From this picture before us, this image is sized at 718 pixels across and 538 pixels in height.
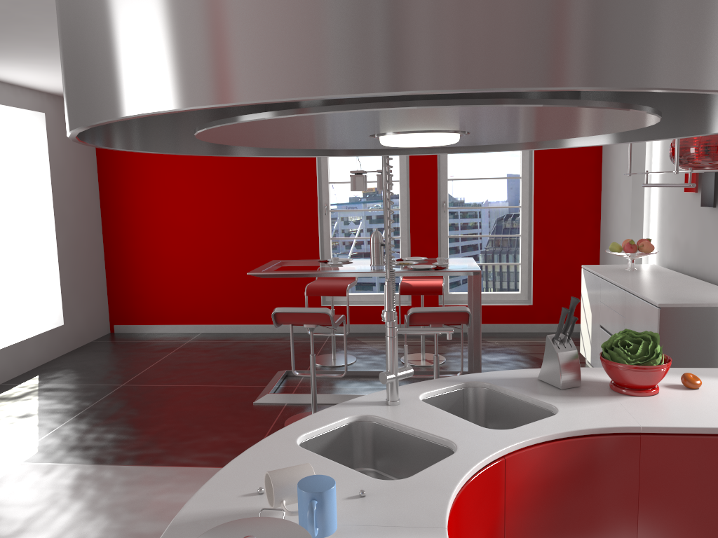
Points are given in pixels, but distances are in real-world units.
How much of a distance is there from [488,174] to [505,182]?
21 centimetres

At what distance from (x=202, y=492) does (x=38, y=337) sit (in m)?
5.14

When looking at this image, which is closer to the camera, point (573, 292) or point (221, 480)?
point (221, 480)

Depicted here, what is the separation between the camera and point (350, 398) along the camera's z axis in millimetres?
4673

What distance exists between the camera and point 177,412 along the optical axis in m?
4.55

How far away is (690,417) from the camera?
190 centimetres

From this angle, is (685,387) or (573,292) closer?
(685,387)

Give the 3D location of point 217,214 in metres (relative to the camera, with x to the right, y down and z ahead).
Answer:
(-1.58, -0.61, 6.93)

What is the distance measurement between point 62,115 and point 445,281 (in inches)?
172

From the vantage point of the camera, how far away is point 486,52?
305 mm

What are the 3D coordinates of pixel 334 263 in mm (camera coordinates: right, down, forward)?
(-191, -42, 4918)

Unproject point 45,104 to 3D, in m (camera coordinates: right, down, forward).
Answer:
(-3.05, -1.60, 6.06)

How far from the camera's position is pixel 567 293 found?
21.8ft

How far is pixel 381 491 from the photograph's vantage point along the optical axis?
4.89 ft

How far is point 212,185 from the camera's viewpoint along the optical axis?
6886mm

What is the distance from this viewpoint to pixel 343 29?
311 mm

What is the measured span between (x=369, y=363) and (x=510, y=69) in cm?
547

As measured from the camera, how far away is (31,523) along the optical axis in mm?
3070

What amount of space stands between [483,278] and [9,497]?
4.90 metres

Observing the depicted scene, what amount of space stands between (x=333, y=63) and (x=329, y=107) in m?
0.11

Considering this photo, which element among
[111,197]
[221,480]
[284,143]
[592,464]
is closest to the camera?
[284,143]

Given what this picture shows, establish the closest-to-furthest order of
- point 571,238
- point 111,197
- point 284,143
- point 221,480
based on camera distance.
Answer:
point 284,143, point 221,480, point 571,238, point 111,197
